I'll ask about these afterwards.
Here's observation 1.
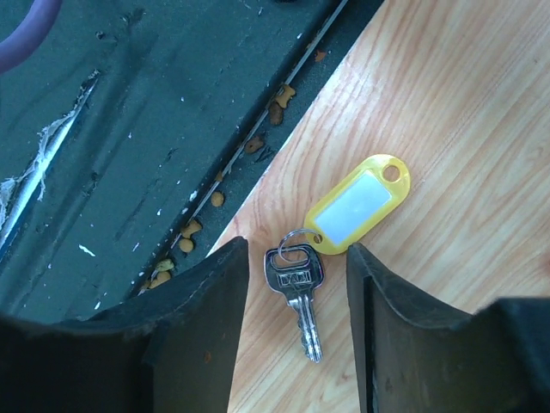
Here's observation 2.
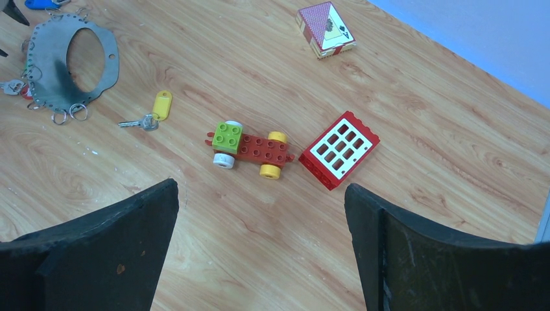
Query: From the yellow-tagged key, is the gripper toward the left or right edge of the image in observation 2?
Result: right
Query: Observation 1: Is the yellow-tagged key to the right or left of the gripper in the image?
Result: right
